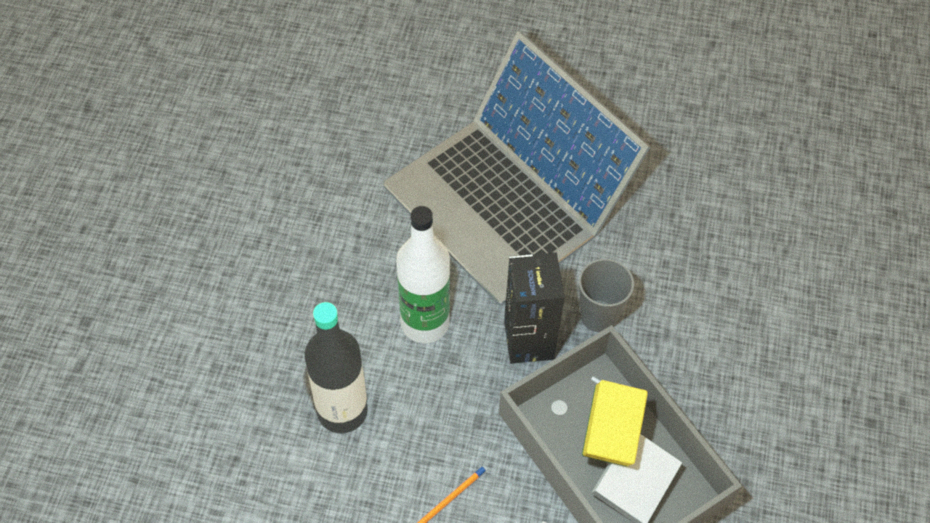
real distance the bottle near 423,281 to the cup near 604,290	33 cm.
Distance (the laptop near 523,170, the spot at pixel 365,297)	35 cm.
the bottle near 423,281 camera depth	173 cm.
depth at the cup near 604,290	191 cm.
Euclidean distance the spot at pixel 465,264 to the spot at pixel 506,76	33 cm.
